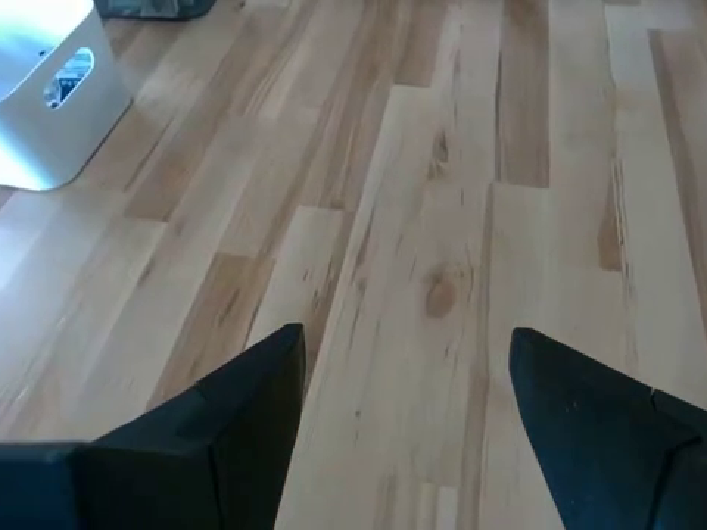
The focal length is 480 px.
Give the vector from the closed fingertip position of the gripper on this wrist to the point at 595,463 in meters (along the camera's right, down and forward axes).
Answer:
(0.023, 0.011, -0.036)

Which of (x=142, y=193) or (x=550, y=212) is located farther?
(x=142, y=193)

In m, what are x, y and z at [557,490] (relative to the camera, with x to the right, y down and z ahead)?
(0.037, 0.041, 0.085)

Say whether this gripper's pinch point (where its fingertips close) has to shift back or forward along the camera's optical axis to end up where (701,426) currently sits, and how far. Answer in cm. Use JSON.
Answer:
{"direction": "back", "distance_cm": 4.7}

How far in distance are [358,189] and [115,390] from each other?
0.663ft

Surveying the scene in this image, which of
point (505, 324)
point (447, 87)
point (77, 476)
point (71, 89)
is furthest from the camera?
point (447, 87)

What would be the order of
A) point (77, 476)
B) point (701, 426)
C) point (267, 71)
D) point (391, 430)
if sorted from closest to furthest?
point (77, 476), point (701, 426), point (391, 430), point (267, 71)

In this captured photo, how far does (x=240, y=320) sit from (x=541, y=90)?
306mm

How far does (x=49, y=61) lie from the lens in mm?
328

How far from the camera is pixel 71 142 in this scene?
364 millimetres

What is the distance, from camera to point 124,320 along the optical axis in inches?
11.92

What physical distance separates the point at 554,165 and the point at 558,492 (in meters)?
0.308

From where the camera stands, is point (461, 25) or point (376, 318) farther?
point (461, 25)

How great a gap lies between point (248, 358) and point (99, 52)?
1.253 feet

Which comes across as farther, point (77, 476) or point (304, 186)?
point (304, 186)

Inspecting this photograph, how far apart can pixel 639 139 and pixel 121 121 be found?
0.420m

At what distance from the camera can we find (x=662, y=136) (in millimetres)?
354

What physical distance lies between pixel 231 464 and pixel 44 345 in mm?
292

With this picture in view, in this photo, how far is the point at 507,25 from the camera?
0.449 metres

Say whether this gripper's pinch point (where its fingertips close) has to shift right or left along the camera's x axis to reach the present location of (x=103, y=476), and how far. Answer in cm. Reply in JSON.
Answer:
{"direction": "left", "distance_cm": 3.4}

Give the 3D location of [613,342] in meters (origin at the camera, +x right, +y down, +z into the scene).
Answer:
(0.150, 0.045, 0.268)

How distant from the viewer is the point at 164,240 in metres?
0.335

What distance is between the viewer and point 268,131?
39.0 cm

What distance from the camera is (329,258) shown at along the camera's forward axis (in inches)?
12.45

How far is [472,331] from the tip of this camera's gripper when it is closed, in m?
0.180

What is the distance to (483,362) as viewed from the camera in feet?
0.878

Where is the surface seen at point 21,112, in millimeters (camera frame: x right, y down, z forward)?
(-217, -100, 319)
